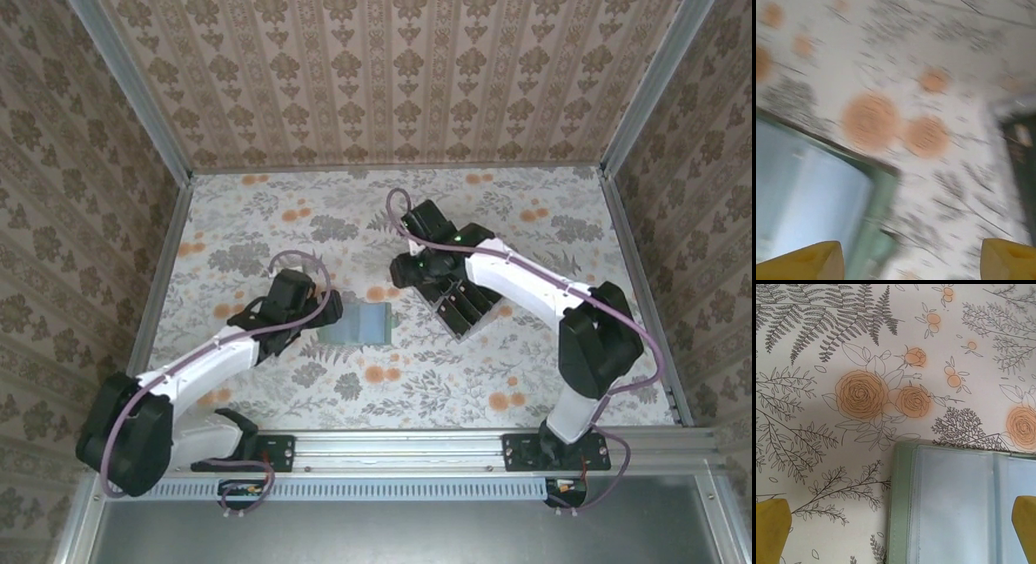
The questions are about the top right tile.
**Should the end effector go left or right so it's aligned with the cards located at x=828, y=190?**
Left

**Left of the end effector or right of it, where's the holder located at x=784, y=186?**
Left

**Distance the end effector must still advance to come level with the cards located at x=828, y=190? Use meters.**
About 0.122 m

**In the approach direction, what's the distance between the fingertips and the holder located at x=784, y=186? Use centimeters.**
About 13.0 cm

